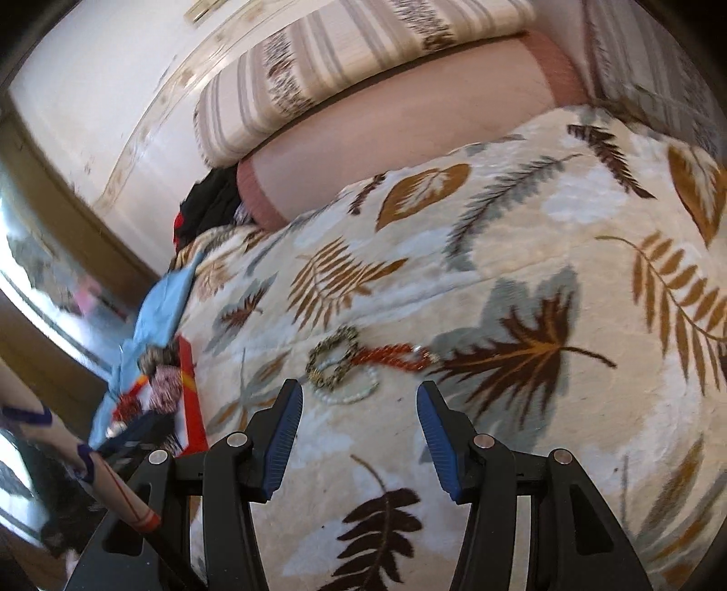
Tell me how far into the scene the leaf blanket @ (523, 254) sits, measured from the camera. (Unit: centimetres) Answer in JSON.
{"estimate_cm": 21.1}

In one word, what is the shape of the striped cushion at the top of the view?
Cylindrical

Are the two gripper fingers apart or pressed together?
Apart

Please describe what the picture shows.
A two-fingered black gripper is positioned over a leaf-patterned cloth on which several beaded loops lie, with a striped bolster behind and a red-edged container of assorted items to the left.

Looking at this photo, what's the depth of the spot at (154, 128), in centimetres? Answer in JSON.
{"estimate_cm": 63.6}

